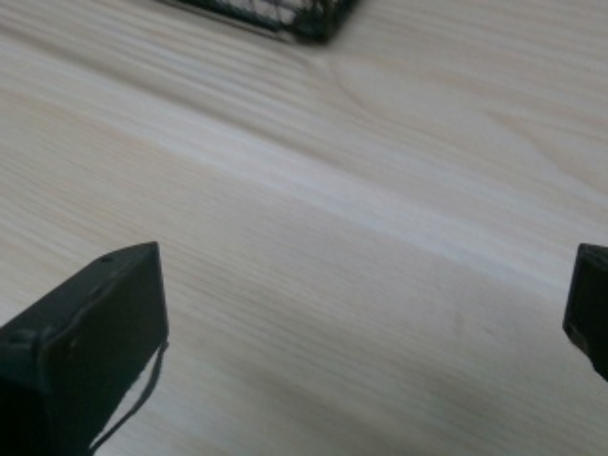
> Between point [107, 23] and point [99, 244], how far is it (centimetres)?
11.8 cm
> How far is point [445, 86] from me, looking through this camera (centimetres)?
17.2 cm
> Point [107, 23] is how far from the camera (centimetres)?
20.2 cm
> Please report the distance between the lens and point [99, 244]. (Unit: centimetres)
15.0 cm
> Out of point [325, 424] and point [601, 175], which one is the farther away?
point [601, 175]
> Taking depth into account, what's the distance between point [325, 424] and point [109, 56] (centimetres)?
18.0 cm
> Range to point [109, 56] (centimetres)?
19.2 cm
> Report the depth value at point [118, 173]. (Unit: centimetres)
16.3 cm
